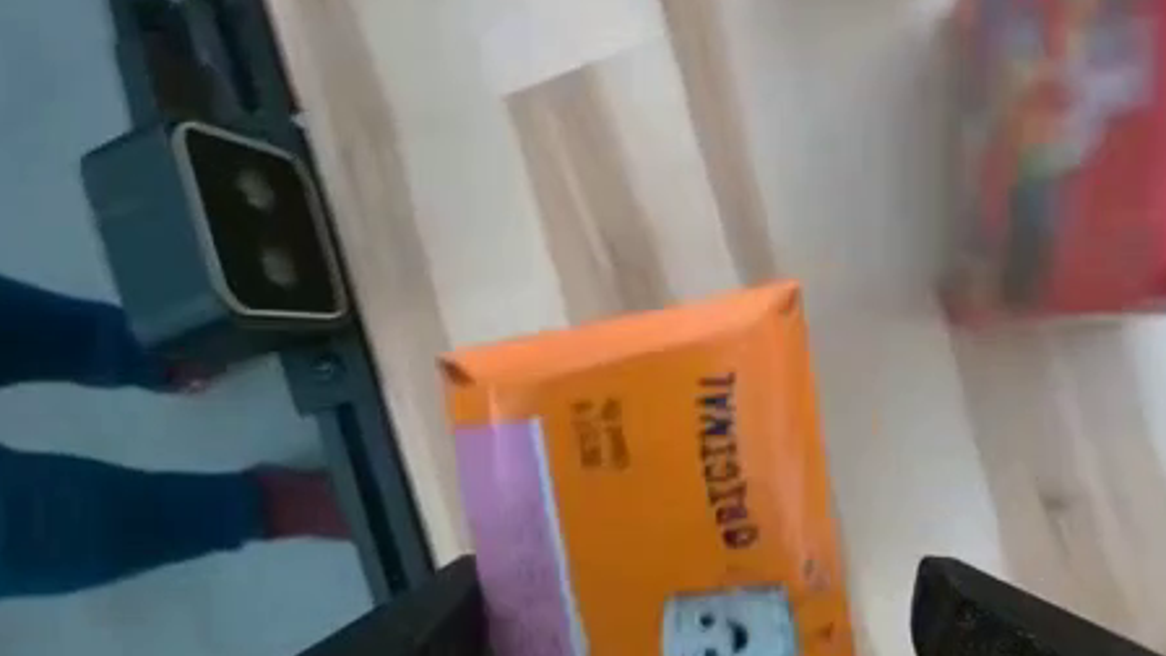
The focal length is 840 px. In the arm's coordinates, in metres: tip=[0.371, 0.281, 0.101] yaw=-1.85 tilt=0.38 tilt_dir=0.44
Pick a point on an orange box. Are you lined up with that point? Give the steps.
Orange box: pixel (636, 420)
Spot straight below the gripper: (712, 592)
Gap right in the image ≈ -0.005 m
Gap up in the image ≈ 0.024 m
Image right, in the arm's axes = (cos(yaw), sin(yaw)) = (cos(-1.85), sin(-1.85)) = (-0.276, -0.961)
Image up, in the arm's axes = (-sin(yaw), cos(yaw)) = (0.961, -0.276)
Move = gap right × image right + gap up × image up = -0.005 × (-0.276, -0.961) + 0.024 × (0.961, -0.276) = (0.024, -0.002) m
New position = tip + move = (0.371, 0.281) + (0.024, -0.002) = (0.395, 0.279) m
Length of the move = √(0.024² + (-0.002)²) = 0.024 m
Lined up (within 0.02 m)? 0.024 ≥ 0.02, so no
